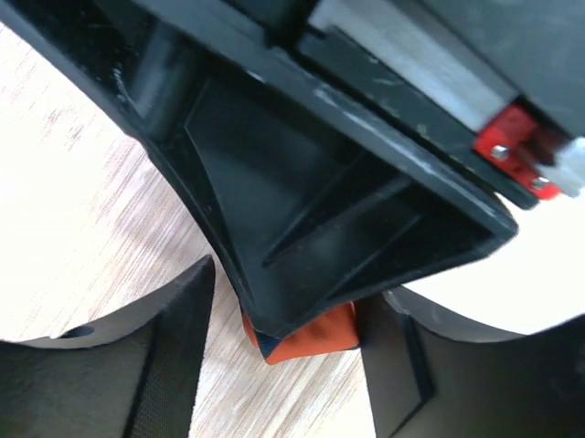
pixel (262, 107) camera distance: 6.2 centimetres
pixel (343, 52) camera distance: 4.3 centimetres
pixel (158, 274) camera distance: 15.4 centimetres
